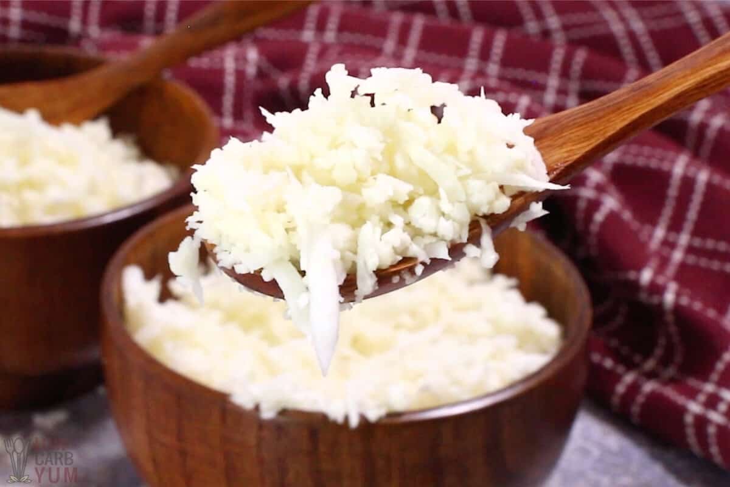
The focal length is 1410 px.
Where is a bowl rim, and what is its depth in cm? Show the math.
Position in the image: (312, 416)
Opposite edges: (104, 325), (583, 350)
Size in pixels = √((583 − 104)² + (350 − 325)²) = 480 px
Real size ≈ 11.2 cm
Distance from the camera = focal length × real size / size in pixels = 1410 × 11.2 / 480 = 32.9 cm
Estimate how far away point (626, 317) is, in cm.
41.9
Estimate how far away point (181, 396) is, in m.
0.318
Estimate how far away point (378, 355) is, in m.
0.361
